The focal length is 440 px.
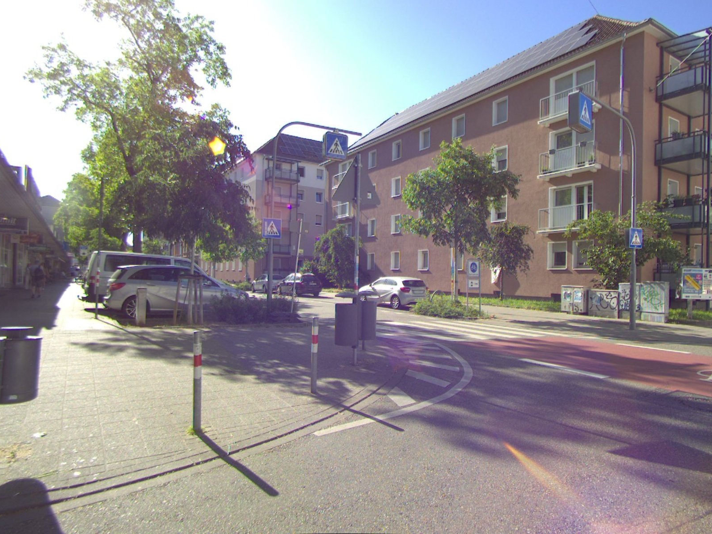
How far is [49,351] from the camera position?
682 centimetres

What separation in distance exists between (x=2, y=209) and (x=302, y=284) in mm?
15616

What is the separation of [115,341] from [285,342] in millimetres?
3002

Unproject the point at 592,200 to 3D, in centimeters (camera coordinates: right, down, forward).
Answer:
(1135, -305, 2120)

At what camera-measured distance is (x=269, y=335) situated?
9.19 meters

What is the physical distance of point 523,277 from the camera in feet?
79.9

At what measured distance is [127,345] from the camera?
750 cm

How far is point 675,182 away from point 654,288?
912cm

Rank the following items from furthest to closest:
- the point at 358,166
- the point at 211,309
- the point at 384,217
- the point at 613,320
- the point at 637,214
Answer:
the point at 384,217
the point at 637,214
the point at 613,320
the point at 211,309
the point at 358,166

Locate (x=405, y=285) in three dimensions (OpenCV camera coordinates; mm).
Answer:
(2154, 799, 19346)

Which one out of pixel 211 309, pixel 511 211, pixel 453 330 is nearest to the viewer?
pixel 453 330

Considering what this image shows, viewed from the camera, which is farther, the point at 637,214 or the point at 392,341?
the point at 637,214

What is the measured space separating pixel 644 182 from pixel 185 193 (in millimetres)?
19583

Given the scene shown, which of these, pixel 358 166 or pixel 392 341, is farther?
pixel 392 341

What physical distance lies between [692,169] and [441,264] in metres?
14.1

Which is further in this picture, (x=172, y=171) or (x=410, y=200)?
(x=410, y=200)

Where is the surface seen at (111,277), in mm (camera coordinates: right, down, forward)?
(-6884, 269, 12237)

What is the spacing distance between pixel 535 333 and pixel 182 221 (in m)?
9.07

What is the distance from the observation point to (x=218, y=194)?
11.5m

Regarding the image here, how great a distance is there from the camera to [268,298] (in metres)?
13.1

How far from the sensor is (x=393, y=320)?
1331 cm

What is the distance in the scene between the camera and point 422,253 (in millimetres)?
32322

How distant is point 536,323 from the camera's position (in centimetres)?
1380
